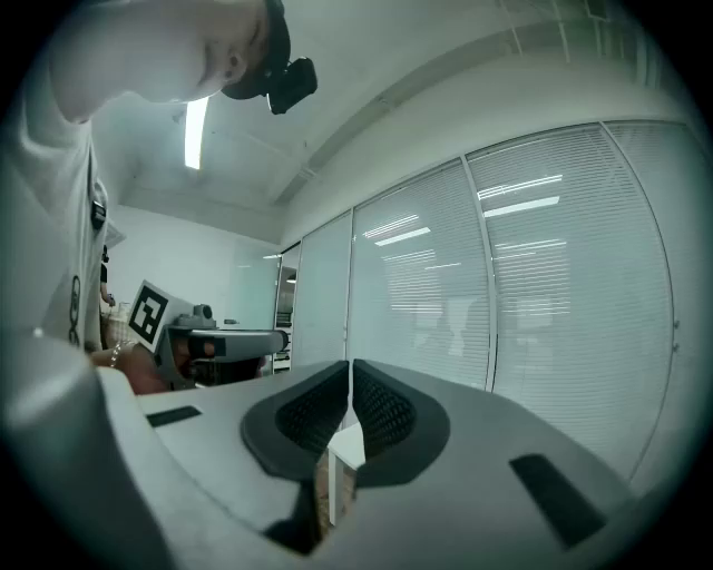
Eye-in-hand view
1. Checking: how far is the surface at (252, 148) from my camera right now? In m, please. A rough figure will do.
1.6 metres
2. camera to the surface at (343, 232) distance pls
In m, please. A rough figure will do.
1.4 metres
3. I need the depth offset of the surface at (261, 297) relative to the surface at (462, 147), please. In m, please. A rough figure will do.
1.7 metres
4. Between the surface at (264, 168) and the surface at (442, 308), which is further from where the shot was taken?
the surface at (264, 168)
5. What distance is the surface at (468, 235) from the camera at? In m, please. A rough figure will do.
0.8 metres
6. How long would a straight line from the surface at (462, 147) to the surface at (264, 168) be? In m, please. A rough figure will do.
2.4 metres
